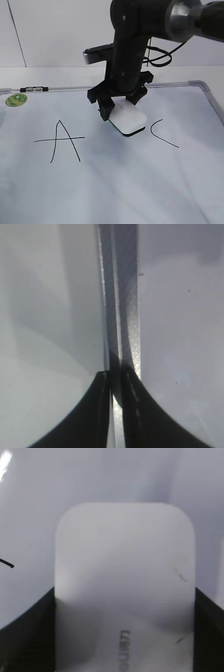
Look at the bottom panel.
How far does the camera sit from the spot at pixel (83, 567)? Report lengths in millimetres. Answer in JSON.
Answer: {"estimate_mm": 100}
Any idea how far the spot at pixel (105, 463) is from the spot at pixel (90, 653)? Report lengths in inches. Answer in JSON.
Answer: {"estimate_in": 5}
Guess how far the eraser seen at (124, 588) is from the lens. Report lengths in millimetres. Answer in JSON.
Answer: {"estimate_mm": 98}
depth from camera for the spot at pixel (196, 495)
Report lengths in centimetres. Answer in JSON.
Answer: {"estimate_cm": 16}
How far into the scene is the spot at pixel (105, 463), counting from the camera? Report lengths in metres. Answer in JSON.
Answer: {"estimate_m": 0.16}
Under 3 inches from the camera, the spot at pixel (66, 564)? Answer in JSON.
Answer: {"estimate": false}
